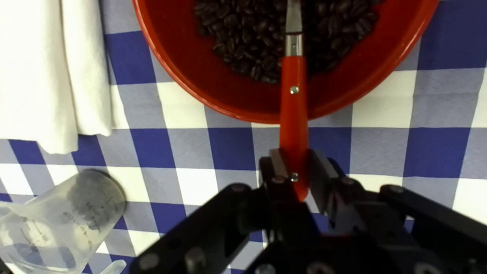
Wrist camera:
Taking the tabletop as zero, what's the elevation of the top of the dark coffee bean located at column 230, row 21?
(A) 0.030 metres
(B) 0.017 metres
B
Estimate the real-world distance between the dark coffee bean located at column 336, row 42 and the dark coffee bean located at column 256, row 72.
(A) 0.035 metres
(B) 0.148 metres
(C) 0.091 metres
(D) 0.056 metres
D
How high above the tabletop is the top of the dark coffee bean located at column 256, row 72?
0.022 metres.
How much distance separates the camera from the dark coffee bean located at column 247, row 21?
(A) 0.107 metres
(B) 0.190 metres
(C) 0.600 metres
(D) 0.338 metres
B
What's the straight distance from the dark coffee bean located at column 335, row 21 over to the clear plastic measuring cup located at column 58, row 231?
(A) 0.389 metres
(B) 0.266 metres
B
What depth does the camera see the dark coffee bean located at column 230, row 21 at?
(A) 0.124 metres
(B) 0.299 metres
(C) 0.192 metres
C
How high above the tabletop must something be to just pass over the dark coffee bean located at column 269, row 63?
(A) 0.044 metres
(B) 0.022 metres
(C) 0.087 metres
B
